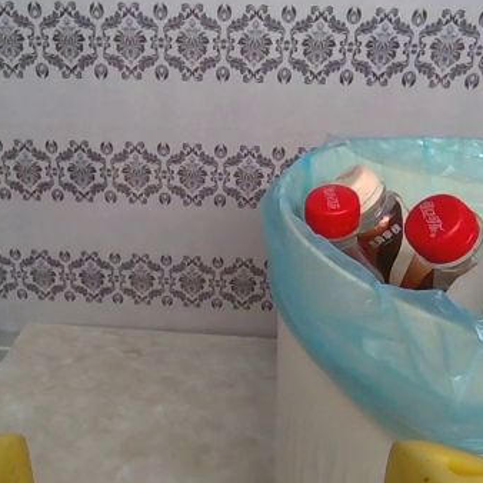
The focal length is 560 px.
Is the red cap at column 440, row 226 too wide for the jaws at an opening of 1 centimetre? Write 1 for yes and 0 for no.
1
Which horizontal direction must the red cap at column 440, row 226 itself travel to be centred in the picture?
Left
